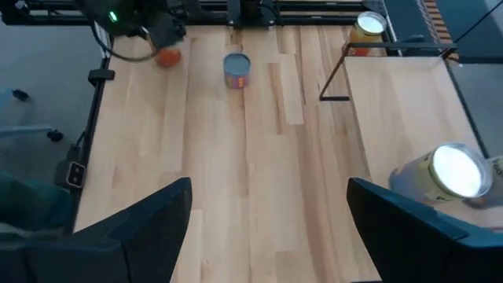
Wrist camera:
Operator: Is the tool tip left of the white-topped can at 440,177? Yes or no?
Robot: Yes
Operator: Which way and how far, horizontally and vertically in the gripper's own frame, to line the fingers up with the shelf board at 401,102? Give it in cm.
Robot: Move 25 centimetres right and 3 centimetres down.
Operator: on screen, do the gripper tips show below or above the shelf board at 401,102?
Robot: In the photo, the gripper tips are below the shelf board at 401,102.
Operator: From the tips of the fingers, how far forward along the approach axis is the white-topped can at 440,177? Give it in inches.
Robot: Still 7 inches.
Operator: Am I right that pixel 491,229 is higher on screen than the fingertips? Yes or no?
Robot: No.
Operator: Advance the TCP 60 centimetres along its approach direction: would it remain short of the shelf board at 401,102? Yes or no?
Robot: No
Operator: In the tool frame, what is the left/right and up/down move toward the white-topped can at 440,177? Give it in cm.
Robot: Move 21 centimetres right and 8 centimetres down.
